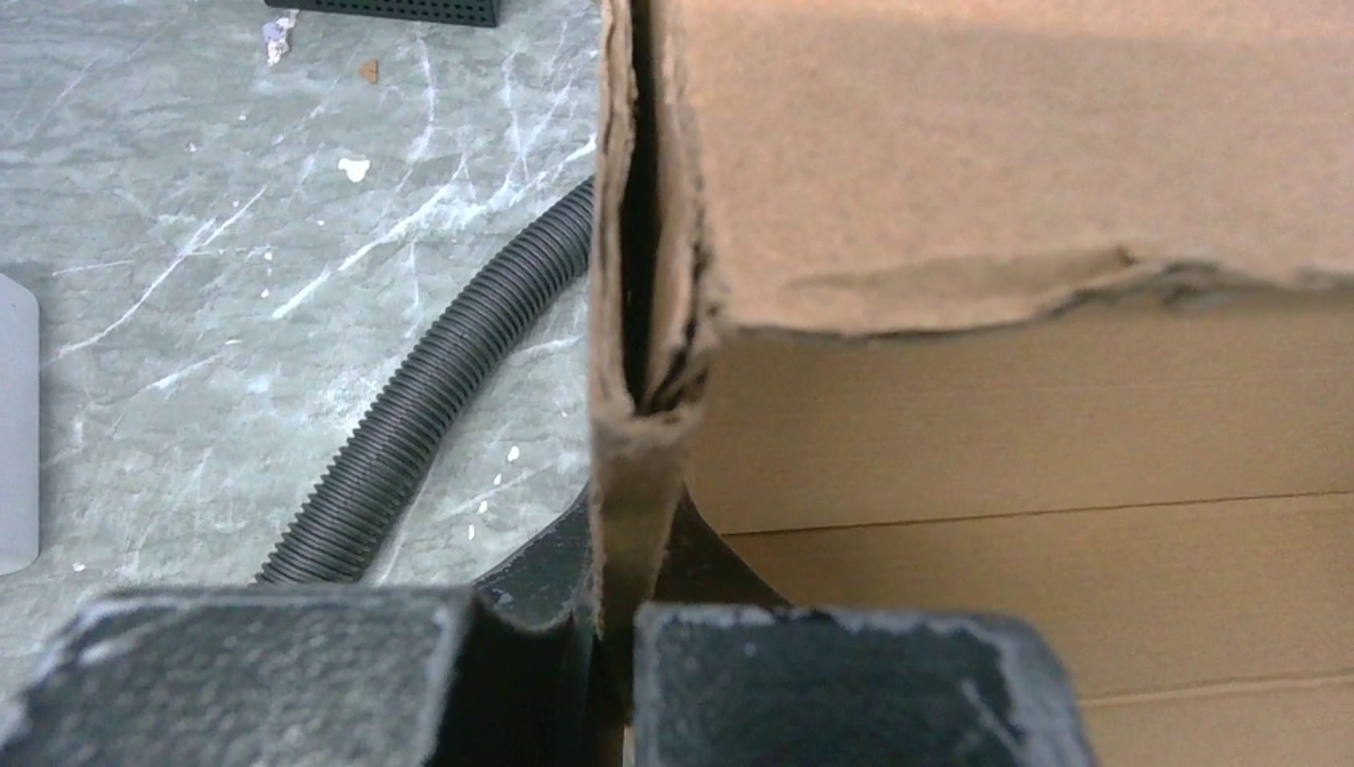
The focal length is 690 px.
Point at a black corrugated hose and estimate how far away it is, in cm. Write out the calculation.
Position in the image: (364, 494)
Endpoints: (401, 364), (462, 409)
Span in the image = √((462 - 401)² + (409 - 364)²) = 76 px
Real span ≈ 2.5 cm
Depth = focal length × real span / span in the image = 690 × 2.5 / 76 = 22.7 cm
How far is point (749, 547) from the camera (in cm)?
20.9
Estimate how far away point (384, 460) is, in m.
0.216
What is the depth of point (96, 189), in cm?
25.9
